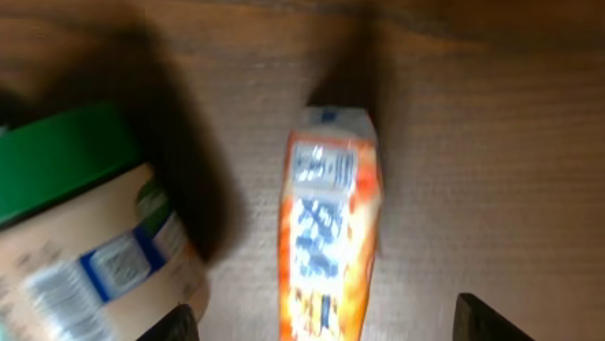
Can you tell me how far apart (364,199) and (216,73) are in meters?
0.08

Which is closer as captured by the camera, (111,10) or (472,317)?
(472,317)

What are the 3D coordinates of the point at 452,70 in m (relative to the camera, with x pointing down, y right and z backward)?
(-0.036, 0.054, -0.157)

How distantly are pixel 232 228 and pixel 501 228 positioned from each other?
0.11 m

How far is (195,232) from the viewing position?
0.19 metres

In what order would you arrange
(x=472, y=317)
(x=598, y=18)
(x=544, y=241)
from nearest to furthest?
(x=472, y=317) < (x=598, y=18) < (x=544, y=241)

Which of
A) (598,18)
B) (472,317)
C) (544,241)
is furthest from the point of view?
(544,241)

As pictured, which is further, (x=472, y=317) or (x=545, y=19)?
(x=545, y=19)

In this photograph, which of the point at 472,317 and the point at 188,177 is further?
the point at 188,177

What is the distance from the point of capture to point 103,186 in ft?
0.46

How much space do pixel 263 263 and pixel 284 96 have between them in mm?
72

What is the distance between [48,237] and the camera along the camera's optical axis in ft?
0.42

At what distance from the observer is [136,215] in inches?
5.68

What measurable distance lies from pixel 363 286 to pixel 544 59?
0.329 feet

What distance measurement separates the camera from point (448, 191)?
0.17 meters

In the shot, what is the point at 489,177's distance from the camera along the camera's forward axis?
0.540 feet

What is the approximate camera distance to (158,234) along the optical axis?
15.0cm

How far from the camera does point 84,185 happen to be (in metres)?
0.14

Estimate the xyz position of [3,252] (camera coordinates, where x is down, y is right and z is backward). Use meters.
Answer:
(0.023, -0.084, -0.127)

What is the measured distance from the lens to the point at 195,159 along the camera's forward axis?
7.18 inches

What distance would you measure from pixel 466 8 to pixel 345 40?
4.3 centimetres

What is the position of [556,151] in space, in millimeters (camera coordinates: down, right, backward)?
(-7, 93, -159)

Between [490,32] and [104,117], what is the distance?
13.4 cm
